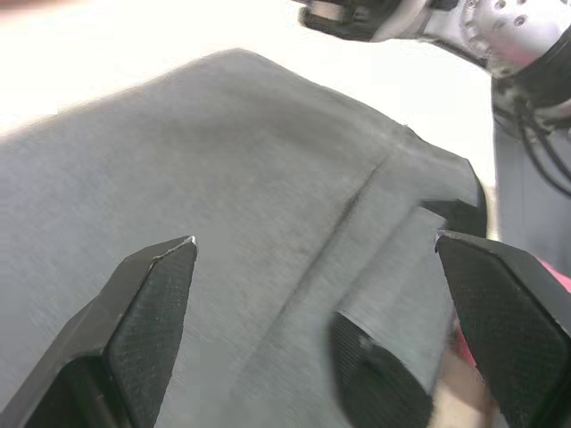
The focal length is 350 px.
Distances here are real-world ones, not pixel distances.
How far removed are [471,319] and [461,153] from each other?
34.1 cm

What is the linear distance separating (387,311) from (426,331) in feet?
0.072

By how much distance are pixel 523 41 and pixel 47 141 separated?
33.3 centimetres

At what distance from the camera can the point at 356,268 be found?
217 millimetres

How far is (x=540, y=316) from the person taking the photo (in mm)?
60

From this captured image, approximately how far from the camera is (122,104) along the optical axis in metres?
0.287

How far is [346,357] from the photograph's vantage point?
18.6 cm

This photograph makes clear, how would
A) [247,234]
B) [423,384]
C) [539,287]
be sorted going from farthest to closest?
[247,234]
[423,384]
[539,287]

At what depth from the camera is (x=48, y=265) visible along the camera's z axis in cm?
19.4

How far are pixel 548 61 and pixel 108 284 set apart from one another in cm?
28.7

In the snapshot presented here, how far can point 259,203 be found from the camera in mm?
252

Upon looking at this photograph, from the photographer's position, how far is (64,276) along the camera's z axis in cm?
19.1

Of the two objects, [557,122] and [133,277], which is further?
[557,122]

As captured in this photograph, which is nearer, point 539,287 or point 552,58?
point 539,287

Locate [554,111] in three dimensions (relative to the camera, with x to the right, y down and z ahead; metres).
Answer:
(0.200, -0.076, 0.257)

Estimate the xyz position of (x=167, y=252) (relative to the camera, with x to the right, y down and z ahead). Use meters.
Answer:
(-0.028, 0.009, 0.081)

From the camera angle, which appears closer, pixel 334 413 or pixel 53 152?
pixel 334 413

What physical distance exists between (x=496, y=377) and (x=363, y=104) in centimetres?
30.7

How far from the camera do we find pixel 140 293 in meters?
0.066

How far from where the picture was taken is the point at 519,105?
272mm

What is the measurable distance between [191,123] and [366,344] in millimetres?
212

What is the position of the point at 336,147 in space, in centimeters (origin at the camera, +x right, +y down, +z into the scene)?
(4.1, -5.3, 28.7)

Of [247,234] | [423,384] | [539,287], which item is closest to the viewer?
[539,287]
